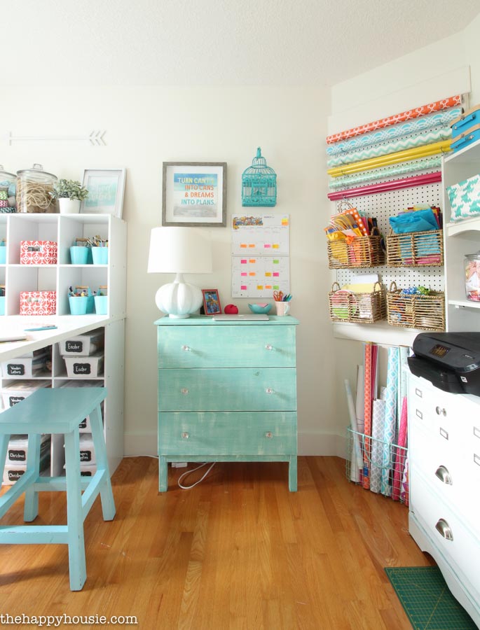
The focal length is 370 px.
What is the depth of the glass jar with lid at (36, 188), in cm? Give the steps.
Opposite edges: (36, 164), (36, 213)
Real span ≈ 30.2 cm
Apparent span = 213 - 164 = 49 px
Depth = focal length * real span / apparent span = 370 * 30.2 / 49 = 228.0 cm
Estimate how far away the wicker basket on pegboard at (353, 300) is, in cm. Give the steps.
Opposite edges: (328, 301), (386, 301)
Real span ≈ 35.0 cm
Apparent span = 386 - 328 = 58 px
Depth = focal length * real span / apparent span = 370 * 35.0 / 58 = 223.3 cm
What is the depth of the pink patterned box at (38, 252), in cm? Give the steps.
Opposite edges: (19, 252), (57, 252)
Real span ≈ 23.0 cm
Apparent span = 57 - 19 = 38 px
Depth = focal length * real span / apparent span = 370 * 23.0 / 38 = 223.9 cm
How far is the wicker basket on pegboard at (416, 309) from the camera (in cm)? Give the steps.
Opposite edges: (386, 305), (444, 305)
Real span ≈ 30.9 cm
Apparent span = 444 - 386 = 58 px
Depth = focal length * real span / apparent span = 370 * 30.9 / 58 = 197.1 cm
